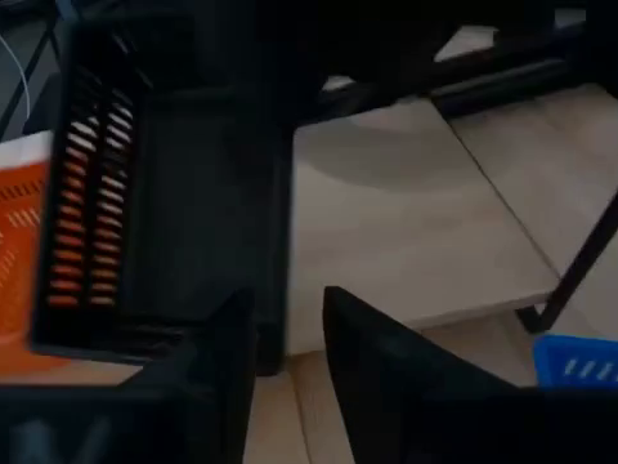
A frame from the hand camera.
fingertip approach distance the blue basket at (x=583, y=362): 7.2 centimetres
the black basket at (x=169, y=197) L/R of the gripper: left
the blue basket at (x=583, y=362) side relative to gripper (left/right): right
